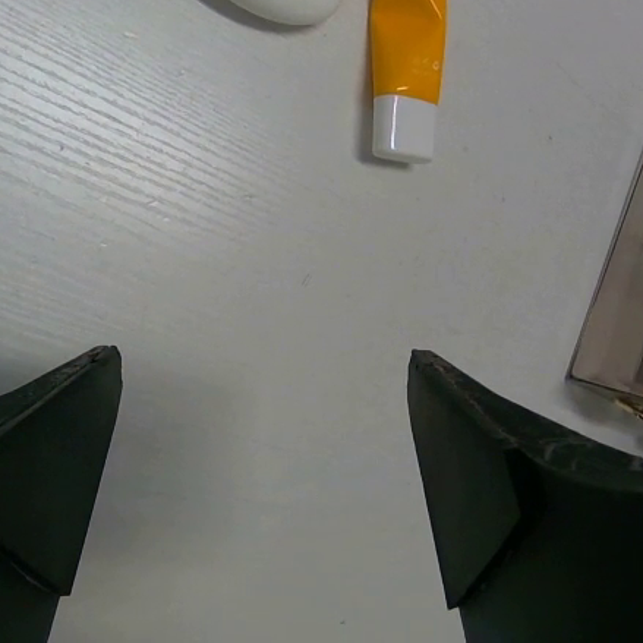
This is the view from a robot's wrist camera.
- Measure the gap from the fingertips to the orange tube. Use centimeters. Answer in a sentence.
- Distance from the claw tips to the orange tube is estimated at 20.4cm.
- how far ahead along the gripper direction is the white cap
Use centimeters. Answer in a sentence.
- Projected onto the approach axis, the distance from the fingertips to the white cap comes to 15.4cm.
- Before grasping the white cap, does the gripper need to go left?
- No
